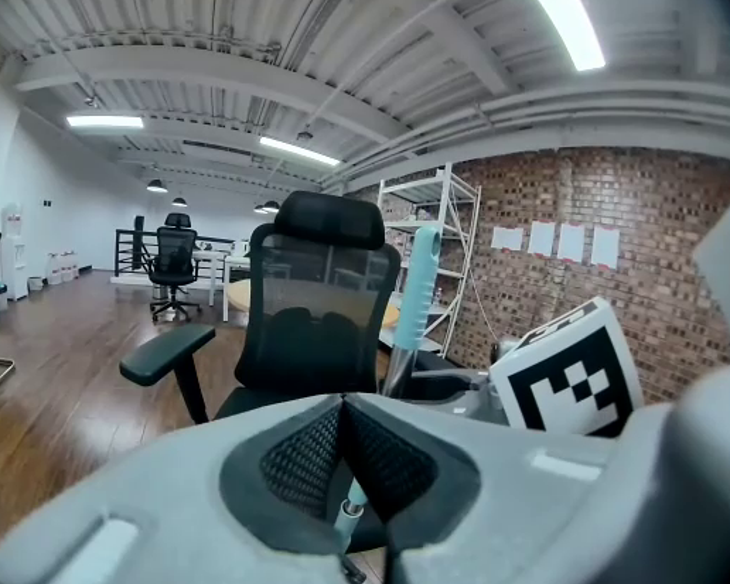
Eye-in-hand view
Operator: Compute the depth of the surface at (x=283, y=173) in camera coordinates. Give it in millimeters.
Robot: I'd estimate 4665 millimeters.
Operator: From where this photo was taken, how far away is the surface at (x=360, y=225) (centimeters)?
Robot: 65.7 centimeters, roughly.
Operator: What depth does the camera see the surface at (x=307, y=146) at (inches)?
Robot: I'd estimate 135.6 inches.
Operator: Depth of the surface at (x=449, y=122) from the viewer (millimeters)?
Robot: I'd say 1886 millimeters.
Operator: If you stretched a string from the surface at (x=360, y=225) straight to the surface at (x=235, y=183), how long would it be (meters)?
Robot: I'd say 5.410 meters.
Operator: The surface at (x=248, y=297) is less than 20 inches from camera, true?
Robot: nope
